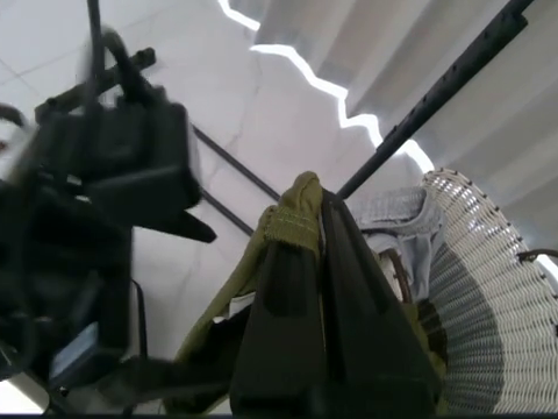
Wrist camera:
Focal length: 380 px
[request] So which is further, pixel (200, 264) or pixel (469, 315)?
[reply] pixel (200, 264)
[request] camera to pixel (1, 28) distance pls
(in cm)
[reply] 107.0 centimeters
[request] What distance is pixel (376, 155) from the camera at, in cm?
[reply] 68.9 centimeters
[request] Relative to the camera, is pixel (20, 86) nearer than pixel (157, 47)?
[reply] yes
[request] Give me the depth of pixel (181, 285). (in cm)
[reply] 91.4 centimeters
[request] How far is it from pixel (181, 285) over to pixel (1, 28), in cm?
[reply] 91.3 centimeters
